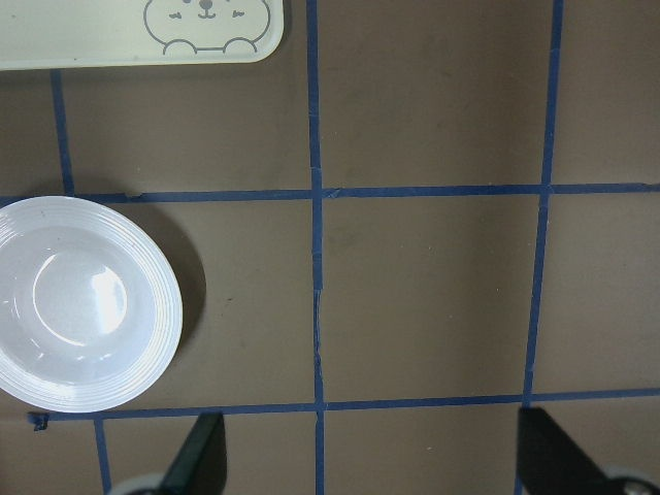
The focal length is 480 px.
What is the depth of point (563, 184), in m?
0.50
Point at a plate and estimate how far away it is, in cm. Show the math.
Location: (154, 310)
Edges: (91, 202), (91, 411)
Span in pixels = 411 − 202 = 209 px
Physical span ≈ 21.6 cm
Depth = focal length × physical span / span in pixels = 480 × 21.6 / 209 = 49.6 cm
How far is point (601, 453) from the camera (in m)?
0.57
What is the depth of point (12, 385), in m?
0.48
